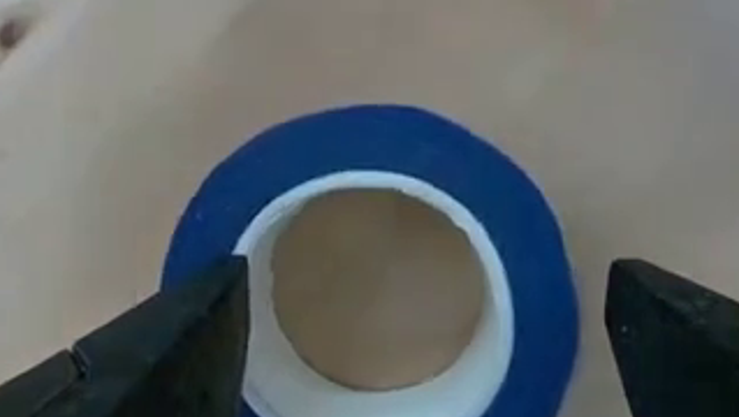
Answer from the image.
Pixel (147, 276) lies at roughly 13.4 centimetres from the camera.
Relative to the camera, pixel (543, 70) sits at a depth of 12.6 centimetres.
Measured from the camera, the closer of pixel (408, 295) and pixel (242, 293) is pixel (242, 293).
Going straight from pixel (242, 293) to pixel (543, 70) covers 6.3 centimetres.
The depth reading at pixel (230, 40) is 12.9 centimetres.
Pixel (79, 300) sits 13.6 centimetres from the camera.
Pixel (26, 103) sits 13.3 centimetres from the camera.
